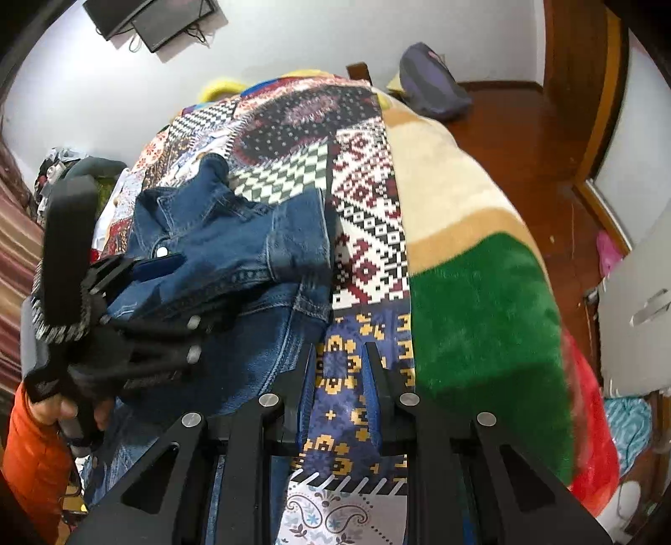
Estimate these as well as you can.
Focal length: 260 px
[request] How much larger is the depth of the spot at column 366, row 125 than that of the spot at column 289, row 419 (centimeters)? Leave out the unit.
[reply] 21.1
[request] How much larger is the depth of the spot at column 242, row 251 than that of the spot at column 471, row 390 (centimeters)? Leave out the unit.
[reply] 5.8
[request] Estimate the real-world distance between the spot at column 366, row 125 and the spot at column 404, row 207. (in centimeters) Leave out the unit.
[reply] 15.7
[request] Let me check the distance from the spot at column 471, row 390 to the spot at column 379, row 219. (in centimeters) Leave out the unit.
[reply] 15.2
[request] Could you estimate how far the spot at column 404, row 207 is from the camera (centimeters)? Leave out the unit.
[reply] 21.1
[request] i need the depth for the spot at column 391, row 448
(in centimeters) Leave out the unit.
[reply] 6.4
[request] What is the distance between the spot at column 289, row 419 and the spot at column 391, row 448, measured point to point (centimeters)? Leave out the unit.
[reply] 3.4
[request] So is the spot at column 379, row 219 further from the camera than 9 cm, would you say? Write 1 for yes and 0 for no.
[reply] 1
